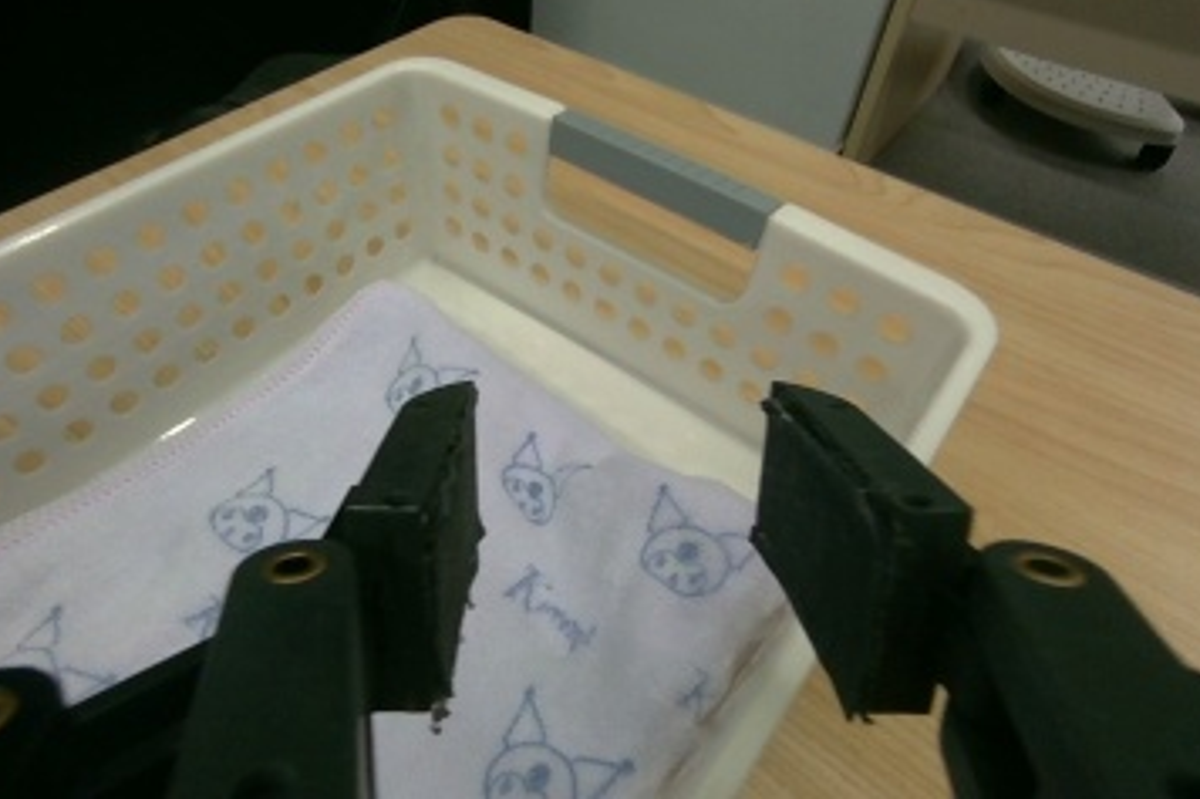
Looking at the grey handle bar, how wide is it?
Something like 0.016 m.
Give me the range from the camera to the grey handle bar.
It's roughly 0.219 m from the lens.
